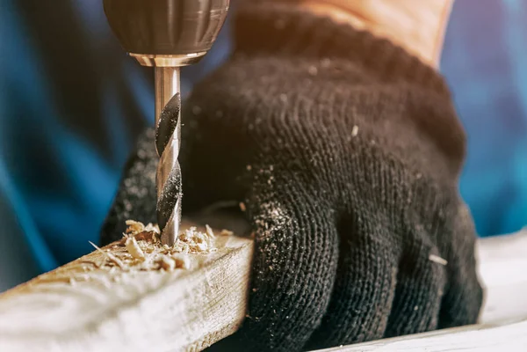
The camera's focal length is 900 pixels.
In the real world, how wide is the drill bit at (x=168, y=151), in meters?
0.007 meters
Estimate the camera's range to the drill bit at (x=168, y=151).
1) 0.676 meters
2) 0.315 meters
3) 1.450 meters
2)
